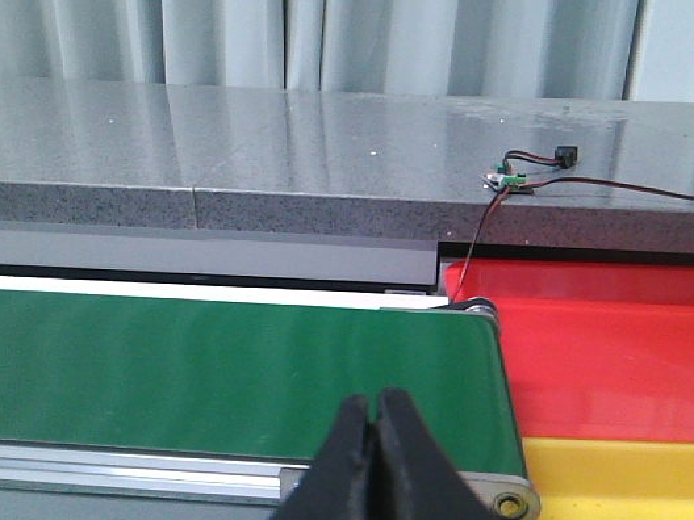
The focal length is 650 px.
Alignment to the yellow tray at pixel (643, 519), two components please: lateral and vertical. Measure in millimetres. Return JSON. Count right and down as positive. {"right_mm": 144, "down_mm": 180}
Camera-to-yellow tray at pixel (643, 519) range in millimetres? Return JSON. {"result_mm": 353}
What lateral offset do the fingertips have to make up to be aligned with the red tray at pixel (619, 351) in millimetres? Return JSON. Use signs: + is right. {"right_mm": 193}
